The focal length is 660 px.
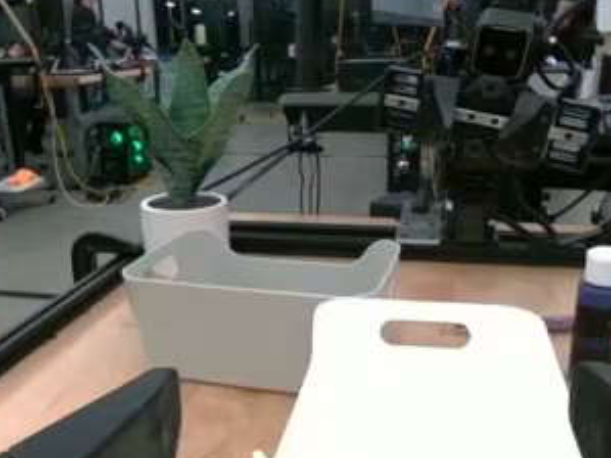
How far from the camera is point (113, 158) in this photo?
191.55 inches

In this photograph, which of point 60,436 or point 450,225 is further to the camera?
point 450,225

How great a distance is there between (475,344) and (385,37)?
3.086 ft

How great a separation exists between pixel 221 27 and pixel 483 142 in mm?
4543

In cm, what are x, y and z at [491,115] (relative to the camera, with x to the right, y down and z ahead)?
(15.7, -9.5, 56.5)

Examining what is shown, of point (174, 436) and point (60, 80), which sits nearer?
point (174, 436)

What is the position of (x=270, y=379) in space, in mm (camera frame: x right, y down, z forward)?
(-25, 108, 471)

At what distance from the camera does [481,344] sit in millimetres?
377

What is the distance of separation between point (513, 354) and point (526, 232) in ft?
1.417

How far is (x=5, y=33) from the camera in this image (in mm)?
4315

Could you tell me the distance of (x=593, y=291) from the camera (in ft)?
1.443

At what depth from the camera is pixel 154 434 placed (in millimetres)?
92

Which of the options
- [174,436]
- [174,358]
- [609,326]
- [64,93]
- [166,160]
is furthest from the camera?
[64,93]

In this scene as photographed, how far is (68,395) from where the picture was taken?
1.570 ft

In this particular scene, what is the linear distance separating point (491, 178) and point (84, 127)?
176.58 inches

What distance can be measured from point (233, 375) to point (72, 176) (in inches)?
178.91

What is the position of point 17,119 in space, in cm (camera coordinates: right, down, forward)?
(-190.1, -71.6, 441.1)

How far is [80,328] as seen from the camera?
0.592 metres

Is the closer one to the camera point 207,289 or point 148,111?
point 207,289

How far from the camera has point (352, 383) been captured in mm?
341

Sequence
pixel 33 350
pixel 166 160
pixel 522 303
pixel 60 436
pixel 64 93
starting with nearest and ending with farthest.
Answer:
pixel 60 436
pixel 33 350
pixel 522 303
pixel 166 160
pixel 64 93

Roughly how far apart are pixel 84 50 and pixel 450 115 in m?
4.654

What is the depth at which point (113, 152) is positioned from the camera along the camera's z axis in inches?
191.27
